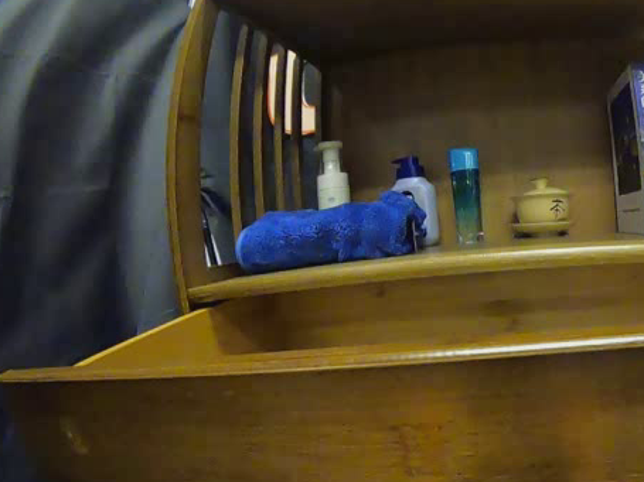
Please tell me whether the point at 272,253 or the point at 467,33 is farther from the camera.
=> The point at 467,33.
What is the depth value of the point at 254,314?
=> About 46.0 centimeters.
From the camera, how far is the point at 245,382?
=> About 16.4 centimeters.
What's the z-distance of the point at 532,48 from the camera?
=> About 64.0 centimeters.
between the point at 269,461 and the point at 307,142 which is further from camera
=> The point at 307,142.
